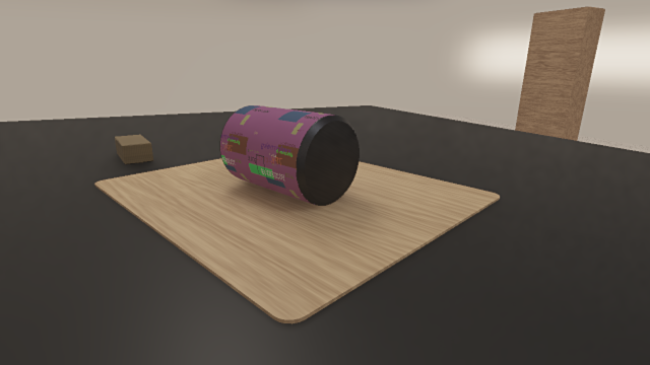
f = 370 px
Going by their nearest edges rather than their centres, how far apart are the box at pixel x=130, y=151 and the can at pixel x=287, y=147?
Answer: ~5.9 inches.
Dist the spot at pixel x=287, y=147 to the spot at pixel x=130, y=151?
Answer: ~9.9 inches.
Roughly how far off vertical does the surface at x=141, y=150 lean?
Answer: ~0 deg.
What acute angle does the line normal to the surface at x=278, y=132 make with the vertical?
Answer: ~51 deg.
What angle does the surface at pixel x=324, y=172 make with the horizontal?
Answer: ~90 deg.
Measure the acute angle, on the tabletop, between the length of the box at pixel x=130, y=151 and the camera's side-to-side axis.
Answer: ~55 deg.
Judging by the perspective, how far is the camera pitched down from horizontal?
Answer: ~17 deg.
